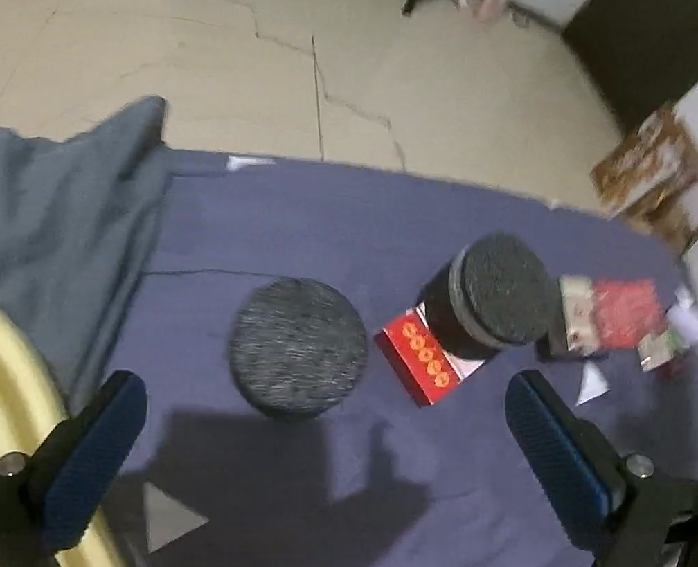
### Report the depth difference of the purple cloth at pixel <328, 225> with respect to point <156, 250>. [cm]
The offset in depth of the purple cloth at pixel <328, 225> relative to point <156, 250> is 4.8 centimetres.

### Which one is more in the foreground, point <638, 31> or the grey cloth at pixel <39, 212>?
Point <638, 31> and the grey cloth at pixel <39, 212> differ in depth, and the closer of them is the grey cloth at pixel <39, 212>.

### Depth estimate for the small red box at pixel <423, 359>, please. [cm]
From the viewpoint of this photo, the small red box at pixel <423, 359> is 24.5 centimetres away.

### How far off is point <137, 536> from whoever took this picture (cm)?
Measured from the camera, point <137, 536> is 18.0 centimetres away.

